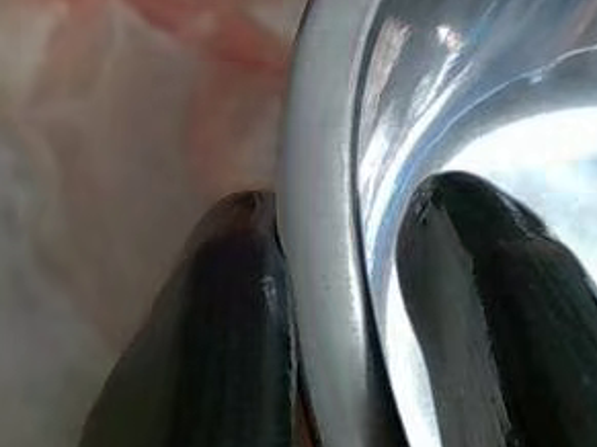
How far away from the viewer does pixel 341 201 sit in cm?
8.8

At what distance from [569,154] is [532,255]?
0.097 meters

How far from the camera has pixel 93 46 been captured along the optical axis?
5.47 inches

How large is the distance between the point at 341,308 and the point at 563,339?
0.069 ft

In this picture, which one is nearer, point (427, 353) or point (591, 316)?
point (591, 316)

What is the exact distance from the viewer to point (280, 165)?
0.324 feet

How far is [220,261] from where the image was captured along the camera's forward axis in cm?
7.6

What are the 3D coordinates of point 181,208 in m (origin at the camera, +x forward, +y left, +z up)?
(0.132, 0.018, 0.002)

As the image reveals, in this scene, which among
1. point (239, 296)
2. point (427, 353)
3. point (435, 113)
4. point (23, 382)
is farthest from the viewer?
point (435, 113)

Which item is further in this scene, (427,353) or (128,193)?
(128,193)

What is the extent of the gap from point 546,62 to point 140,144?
0.253 ft

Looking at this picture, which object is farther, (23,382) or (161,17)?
(161,17)

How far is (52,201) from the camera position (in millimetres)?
125

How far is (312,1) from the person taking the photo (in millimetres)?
116

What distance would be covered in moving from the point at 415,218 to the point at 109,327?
0.048 meters

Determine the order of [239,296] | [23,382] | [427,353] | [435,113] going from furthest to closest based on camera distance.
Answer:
[435,113], [23,382], [427,353], [239,296]

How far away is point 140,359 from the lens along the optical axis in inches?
2.82

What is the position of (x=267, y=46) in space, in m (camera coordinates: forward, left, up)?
(0.152, 0.006, 0.033)

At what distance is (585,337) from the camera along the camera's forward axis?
0.225ft

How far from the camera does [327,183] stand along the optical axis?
0.089m

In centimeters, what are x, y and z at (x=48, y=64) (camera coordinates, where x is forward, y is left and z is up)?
(13.4, 4.0, 2.6)

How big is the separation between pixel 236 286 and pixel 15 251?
0.194 ft
